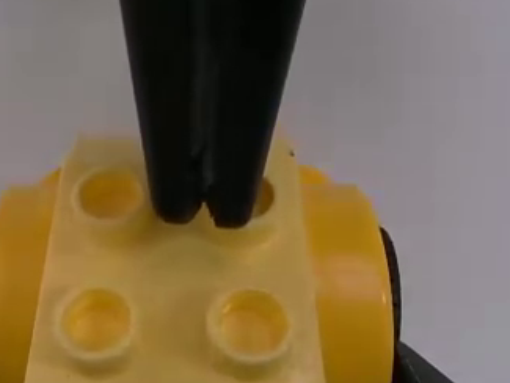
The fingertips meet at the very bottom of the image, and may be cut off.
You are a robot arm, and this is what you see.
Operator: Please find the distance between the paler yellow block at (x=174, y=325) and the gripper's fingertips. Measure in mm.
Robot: 36 millimetres
